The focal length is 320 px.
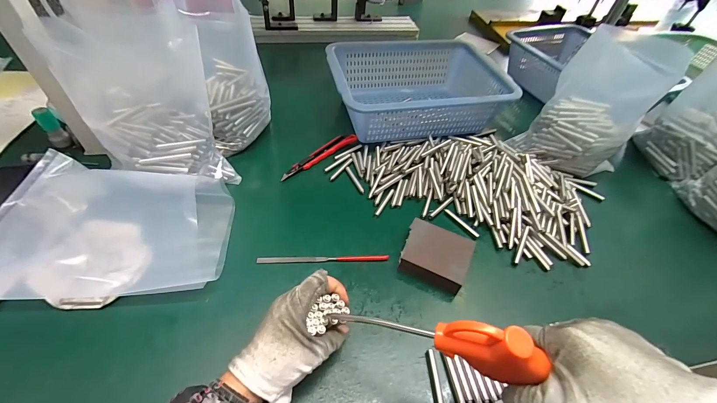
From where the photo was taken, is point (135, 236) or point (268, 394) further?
point (135, 236)

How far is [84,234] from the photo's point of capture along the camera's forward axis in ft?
1.246

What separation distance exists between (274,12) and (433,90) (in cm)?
49.3

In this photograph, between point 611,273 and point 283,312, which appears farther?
point 611,273

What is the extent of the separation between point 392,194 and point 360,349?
0.228m

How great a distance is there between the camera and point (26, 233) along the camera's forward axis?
14.72 inches

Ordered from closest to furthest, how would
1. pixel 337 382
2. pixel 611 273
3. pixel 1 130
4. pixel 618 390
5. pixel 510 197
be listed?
pixel 618 390 → pixel 337 382 → pixel 510 197 → pixel 1 130 → pixel 611 273

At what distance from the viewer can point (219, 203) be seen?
0.431 m

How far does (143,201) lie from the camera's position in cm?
38.5

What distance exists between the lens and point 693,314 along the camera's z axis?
0.558 m

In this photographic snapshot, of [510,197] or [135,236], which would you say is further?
[510,197]

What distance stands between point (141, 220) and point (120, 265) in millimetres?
54

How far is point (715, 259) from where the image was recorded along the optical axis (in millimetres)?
497

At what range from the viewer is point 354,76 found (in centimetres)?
67.5

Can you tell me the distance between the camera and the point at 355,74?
67.3 cm

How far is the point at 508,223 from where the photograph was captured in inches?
17.66

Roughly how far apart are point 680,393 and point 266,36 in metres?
0.934

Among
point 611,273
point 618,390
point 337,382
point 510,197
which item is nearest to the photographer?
point 618,390

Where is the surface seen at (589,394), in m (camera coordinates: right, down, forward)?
(0.132, 0.111, 0.185)

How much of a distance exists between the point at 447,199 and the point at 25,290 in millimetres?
520

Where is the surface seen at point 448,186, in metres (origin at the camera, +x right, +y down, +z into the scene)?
(0.138, -0.023, 0.496)

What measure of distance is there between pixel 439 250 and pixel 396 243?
57mm

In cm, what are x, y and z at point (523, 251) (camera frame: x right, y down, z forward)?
(21.8, 6.7, 42.7)
